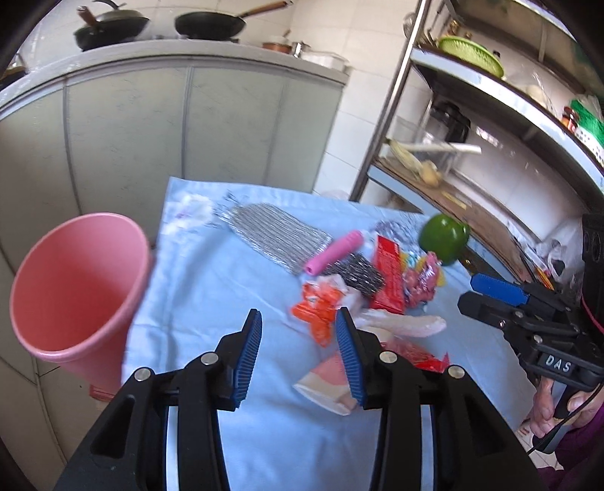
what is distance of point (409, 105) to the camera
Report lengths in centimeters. 77.0
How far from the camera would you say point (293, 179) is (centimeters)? 117.2
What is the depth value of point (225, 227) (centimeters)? 29.4
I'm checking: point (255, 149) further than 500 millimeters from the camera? Yes.
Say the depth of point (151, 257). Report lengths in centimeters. 22.8
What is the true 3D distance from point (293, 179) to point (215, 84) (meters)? 0.669
